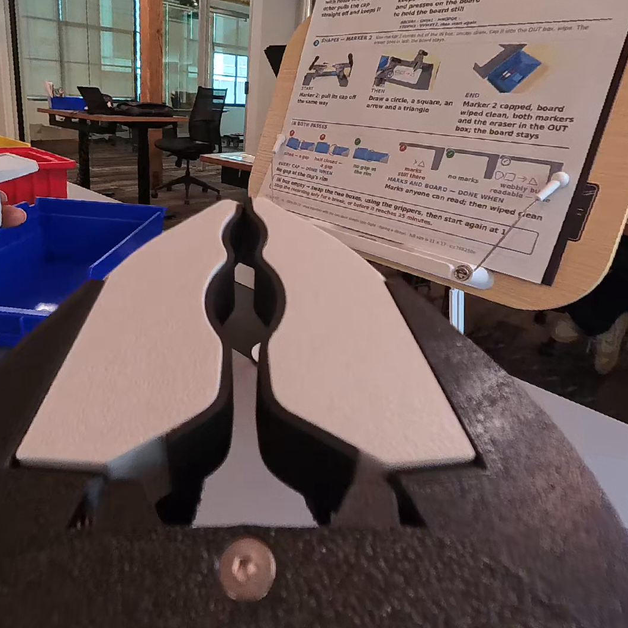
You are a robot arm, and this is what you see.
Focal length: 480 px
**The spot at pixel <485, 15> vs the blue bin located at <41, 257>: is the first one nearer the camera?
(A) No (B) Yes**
(B)

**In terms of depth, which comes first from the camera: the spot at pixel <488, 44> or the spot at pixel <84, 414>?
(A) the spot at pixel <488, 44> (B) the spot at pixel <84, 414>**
(B)

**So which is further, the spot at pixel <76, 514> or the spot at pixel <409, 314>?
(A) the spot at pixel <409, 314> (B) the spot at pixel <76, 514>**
(A)

